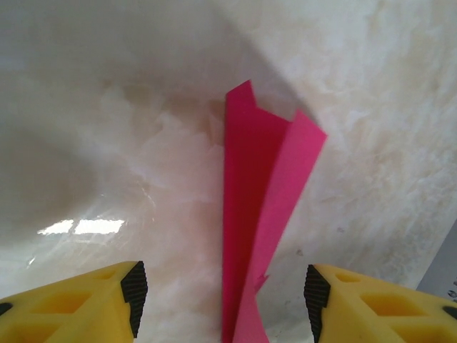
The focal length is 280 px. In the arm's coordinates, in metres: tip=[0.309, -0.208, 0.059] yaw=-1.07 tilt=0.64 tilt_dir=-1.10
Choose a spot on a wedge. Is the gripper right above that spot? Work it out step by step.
Wedge: at (260, 214)
Spot straight below the gripper: (162, 210)
Gap right in the picture ≈ 0.056 m
Gap up in the picture ≈ -0.021 m
Picture right, in the arm's axes = (cos(yaw), sin(yaw)) = (cos(-1.07), sin(-1.07)) = (0.480, -0.877)
Picture up, in the arm's axes = (-sin(yaw), cos(yaw)) = (0.877, 0.480)
Move = gap right × picture right + gap up × picture up = 0.056 × (0.480, -0.877) + (-0.021) × (0.877, 0.480) = (0.008, -0.059) m
New position = tip + move = (0.309, -0.208) + (0.008, -0.059) = (0.317, -0.267) m
Distance to move = √(0.008² + (-0.059)²) = 0.060 m
Lined up (within 0.02 m)? 0.060 ≥ 0.02, so no
